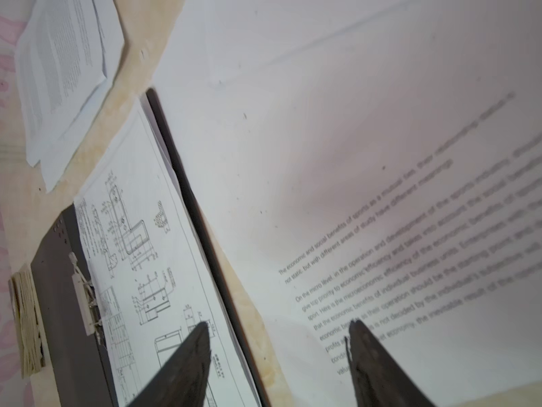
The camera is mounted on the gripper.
How far is the spot at pixel 346,254 from where the picture was taken?
A) 128 mm B) 544 mm C) 264 mm
A

Which object lies further away from the lens, the spot at pixel 347,395 or the spot at pixel 216,276?
A) the spot at pixel 216,276 B) the spot at pixel 347,395
A

Please determine how far apart the spot at pixel 287,35 and the spot at pixel 216,276 are.
A) 168 mm B) 83 mm
A

distance camera the spot at pixel 378,25
A) 206 mm B) 114 mm
B

How far from the camera would you say the spot at pixel 287,35 is?
A) 71 mm B) 100 mm C) 141 mm
C

